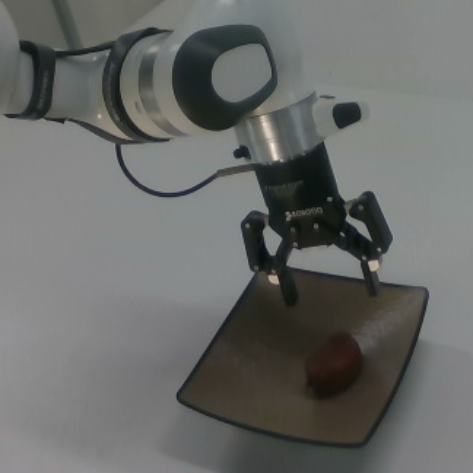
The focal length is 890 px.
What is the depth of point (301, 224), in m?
0.88
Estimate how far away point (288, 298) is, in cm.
92.0
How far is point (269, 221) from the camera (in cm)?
89.6
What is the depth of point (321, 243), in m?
0.89
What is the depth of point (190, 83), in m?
0.73
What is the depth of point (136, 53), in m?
0.77
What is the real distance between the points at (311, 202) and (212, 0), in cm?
21.5
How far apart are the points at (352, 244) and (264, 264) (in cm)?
10.4
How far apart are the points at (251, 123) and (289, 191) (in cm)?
7.7
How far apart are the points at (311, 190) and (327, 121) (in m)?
0.07
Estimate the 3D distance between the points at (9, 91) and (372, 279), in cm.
42.3
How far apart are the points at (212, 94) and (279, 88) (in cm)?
9.7
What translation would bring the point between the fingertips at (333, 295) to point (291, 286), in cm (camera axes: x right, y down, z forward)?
-4.4, -0.7, 1.3
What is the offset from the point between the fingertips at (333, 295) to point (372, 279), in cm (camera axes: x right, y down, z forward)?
3.8, -2.1, -2.8
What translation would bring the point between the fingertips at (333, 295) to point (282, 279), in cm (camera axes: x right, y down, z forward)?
-5.3, -1.7, -0.1
